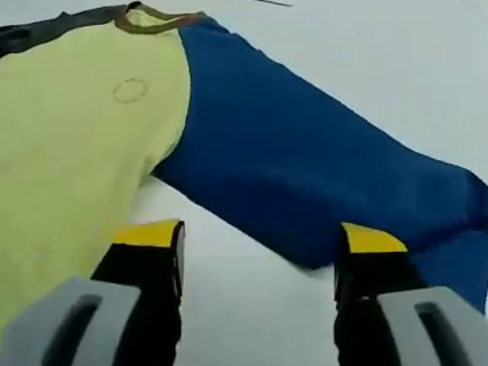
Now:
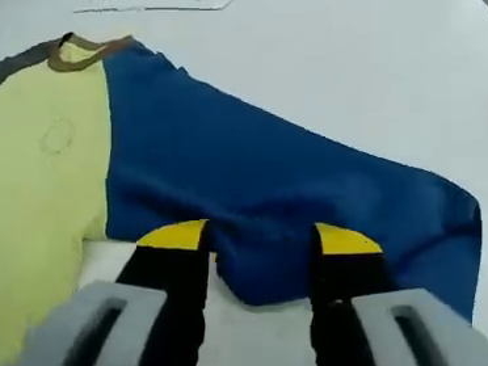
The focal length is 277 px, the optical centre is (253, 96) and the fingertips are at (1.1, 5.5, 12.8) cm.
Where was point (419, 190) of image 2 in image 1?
[450, 182]
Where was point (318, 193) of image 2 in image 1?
[365, 176]
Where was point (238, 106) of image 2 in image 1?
[310, 91]
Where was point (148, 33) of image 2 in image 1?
[220, 14]
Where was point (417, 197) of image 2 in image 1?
[448, 188]
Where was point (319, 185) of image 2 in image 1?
[367, 169]
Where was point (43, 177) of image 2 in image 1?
[111, 123]
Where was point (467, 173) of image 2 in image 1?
out of view
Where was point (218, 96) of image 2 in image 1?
[293, 78]
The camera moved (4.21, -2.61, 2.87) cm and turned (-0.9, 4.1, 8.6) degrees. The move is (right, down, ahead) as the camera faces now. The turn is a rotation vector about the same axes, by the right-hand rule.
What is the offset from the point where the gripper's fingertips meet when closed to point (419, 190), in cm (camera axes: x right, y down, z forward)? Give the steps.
In image 1: (450, 182)
Lens distortion: too large to triangulate
Depth by eye: about 13.6 cm
Right of the camera: about 9.8 cm
Down from the camera: about 5.6 cm
From the fingertips = (right, down, depth) - fingertips = (9.8, 5.6, 13.6) - (1.1, 5.5, 12.8) = (8.7, 0.1, 0.8) cm
If I closed now, would that point be between the fingertips? no
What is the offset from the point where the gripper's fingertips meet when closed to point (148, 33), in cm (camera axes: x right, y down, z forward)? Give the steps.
In image 1: (220, 14)
Lens distortion: too large to triangulate
Depth by eye: about 31.2 cm
Right of the camera: about -12.6 cm
Down from the camera: about -7.6 cm
From the fingertips = (right, down, depth) - fingertips = (-12.6, -7.6, 31.2) - (1.1, 5.5, 12.8) = (-13.7, -13.1, 18.4) cm
If I closed now, would that point be between the fingertips? no
